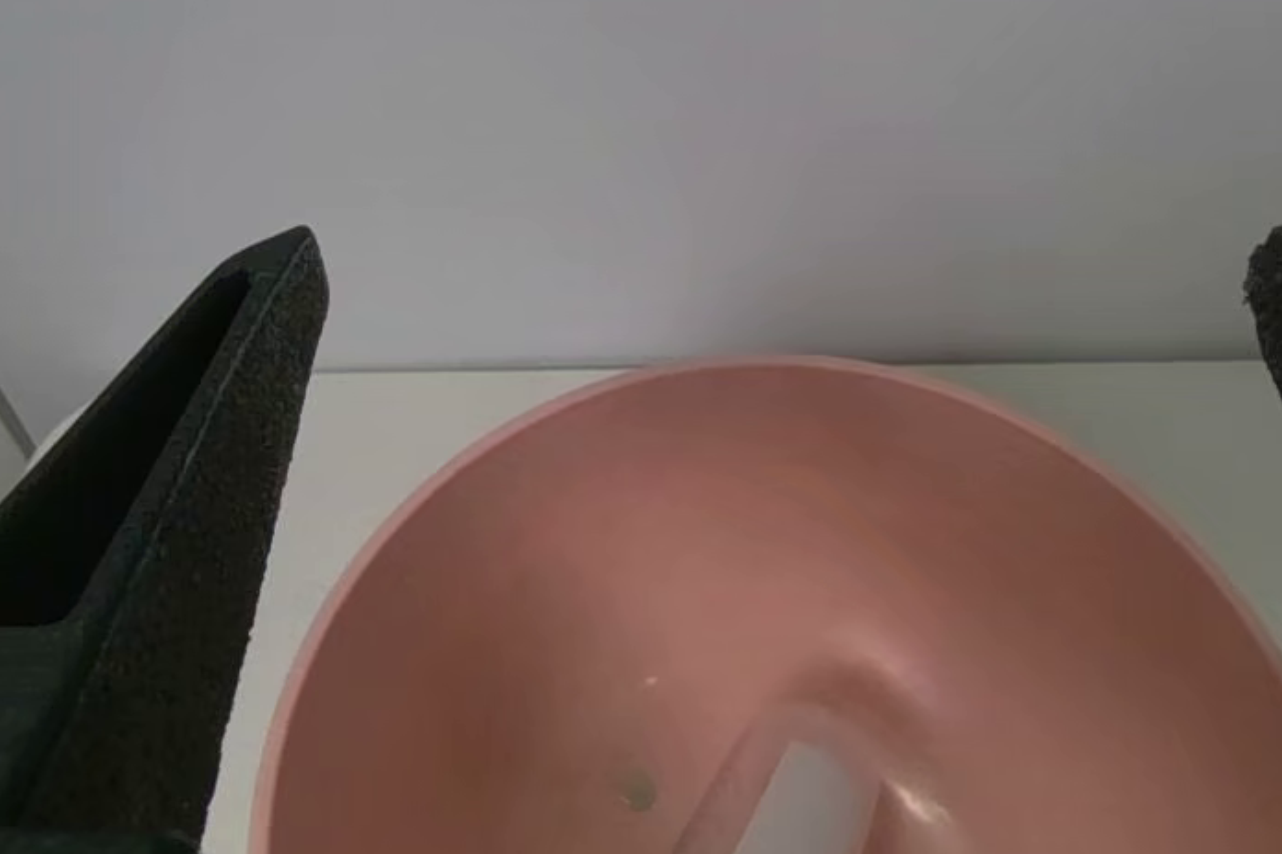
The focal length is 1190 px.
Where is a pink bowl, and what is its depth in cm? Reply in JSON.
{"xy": [794, 645], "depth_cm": 24.0}
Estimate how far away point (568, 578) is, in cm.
22.3
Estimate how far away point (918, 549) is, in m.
0.230
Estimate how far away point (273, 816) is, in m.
0.159
